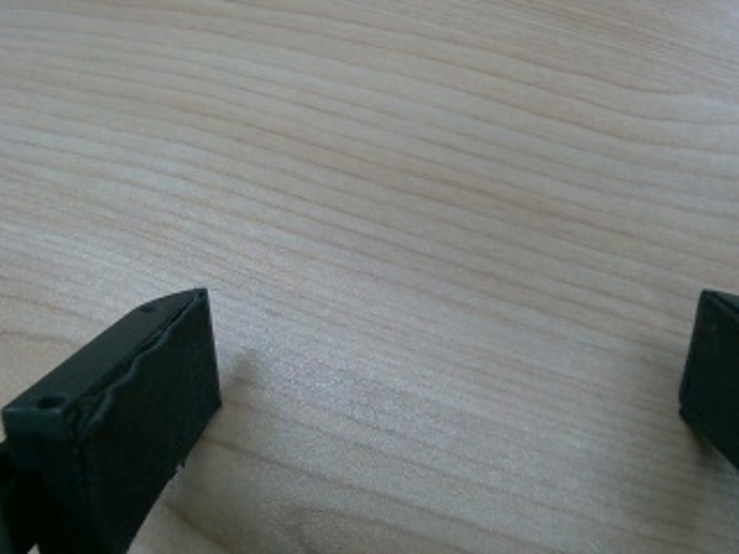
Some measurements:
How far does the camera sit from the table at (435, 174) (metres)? 0.119 m.
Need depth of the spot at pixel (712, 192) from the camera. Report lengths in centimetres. 11.2 cm.
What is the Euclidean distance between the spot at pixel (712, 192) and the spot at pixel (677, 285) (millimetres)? 28 mm.
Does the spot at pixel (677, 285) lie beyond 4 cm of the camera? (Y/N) Y.
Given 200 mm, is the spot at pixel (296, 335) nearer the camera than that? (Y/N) Y.
